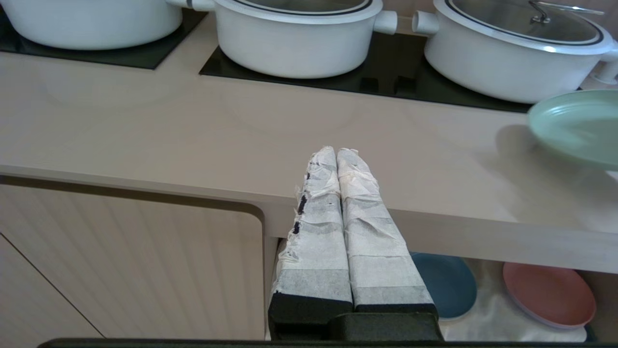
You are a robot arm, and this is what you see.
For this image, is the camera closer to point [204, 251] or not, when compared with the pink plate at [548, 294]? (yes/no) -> Yes.
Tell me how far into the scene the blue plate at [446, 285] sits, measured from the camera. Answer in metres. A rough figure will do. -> The depth is 0.77 metres.
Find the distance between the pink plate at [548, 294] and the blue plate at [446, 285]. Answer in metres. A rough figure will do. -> About 0.25 metres.
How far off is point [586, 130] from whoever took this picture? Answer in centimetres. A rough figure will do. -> 47 centimetres, roughly.
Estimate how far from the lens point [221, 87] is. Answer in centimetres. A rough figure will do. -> 54 centimetres.
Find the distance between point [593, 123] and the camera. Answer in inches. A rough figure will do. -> I'd say 19 inches.
